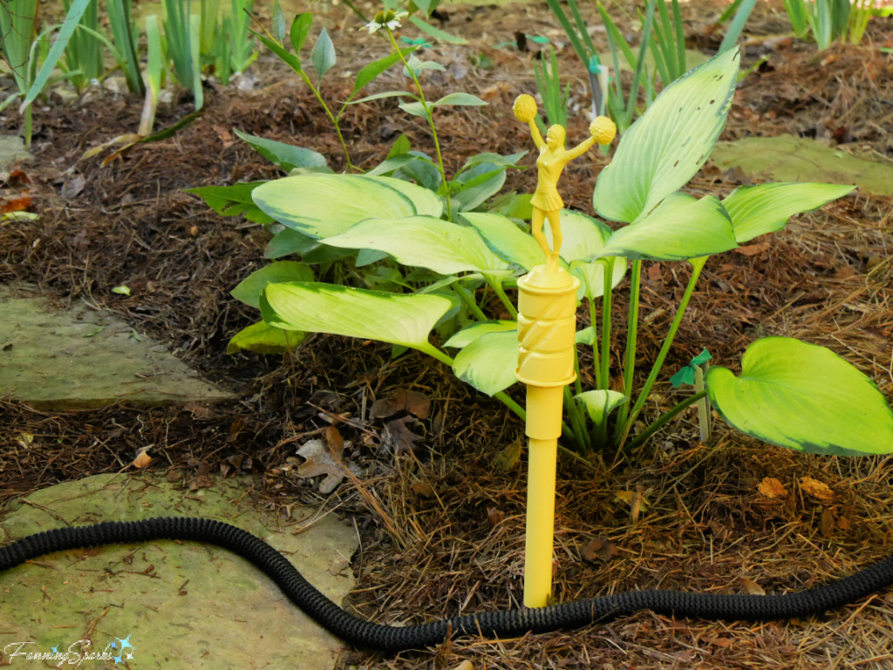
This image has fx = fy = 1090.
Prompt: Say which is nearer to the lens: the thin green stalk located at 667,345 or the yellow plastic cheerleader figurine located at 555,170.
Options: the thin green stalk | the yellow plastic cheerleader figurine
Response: the yellow plastic cheerleader figurine

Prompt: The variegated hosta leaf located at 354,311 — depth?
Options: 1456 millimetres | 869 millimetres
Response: 869 millimetres

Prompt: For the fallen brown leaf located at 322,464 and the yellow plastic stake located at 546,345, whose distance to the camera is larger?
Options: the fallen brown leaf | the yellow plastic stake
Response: the fallen brown leaf

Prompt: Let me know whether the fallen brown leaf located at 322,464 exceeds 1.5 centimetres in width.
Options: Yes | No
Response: Yes

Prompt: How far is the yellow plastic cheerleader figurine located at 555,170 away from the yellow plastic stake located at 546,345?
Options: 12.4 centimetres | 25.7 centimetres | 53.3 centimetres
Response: 12.4 centimetres

